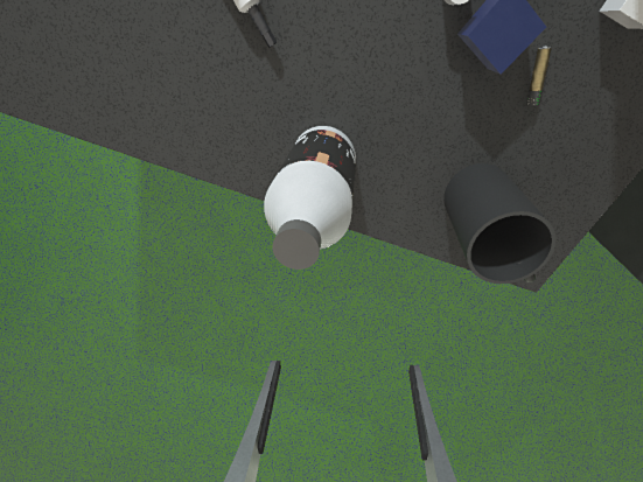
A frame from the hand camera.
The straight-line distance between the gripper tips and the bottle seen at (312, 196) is 14cm.
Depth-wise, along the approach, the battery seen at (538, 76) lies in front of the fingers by 27cm.
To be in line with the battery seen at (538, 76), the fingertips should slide 16cm to the right.
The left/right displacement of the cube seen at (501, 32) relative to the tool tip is 11cm to the right.
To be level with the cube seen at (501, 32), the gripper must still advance 24cm.
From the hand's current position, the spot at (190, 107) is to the left.
